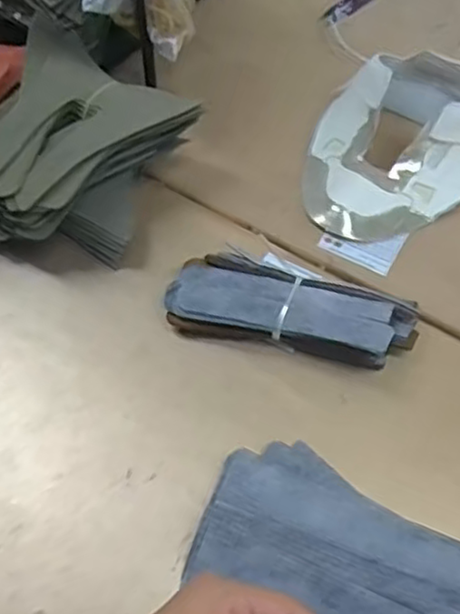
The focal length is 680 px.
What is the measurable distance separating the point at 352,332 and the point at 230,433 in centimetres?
12.5

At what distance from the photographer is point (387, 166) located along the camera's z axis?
678 mm

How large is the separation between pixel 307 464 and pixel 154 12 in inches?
16.40

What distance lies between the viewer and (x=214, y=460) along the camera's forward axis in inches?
20.60

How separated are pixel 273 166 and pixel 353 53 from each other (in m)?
0.215

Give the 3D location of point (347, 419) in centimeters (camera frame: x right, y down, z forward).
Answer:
(9.5, 9.1, 54.6)

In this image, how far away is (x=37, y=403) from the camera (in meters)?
0.550

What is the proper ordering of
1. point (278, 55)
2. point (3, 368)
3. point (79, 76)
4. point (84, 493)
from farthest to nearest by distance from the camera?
point (278, 55), point (79, 76), point (3, 368), point (84, 493)

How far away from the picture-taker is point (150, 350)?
0.582 metres

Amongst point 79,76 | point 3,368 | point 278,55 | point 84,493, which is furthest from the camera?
point 278,55

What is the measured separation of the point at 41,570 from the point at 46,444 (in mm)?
94

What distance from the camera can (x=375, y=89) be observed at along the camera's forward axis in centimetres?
68.3

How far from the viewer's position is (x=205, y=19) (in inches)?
33.05

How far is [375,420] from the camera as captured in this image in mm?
546

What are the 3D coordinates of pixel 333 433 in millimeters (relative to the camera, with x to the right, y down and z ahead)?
(82, 101, 539)

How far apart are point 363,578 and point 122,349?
0.875 feet

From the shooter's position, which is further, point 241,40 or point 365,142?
point 241,40

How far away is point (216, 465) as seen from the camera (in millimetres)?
520

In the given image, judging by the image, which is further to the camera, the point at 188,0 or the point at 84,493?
the point at 188,0

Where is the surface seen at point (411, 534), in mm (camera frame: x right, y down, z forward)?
(129, 162, 477)

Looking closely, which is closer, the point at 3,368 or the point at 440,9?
the point at 3,368

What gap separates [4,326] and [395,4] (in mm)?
613

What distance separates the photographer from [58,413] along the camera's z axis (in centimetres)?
54.7
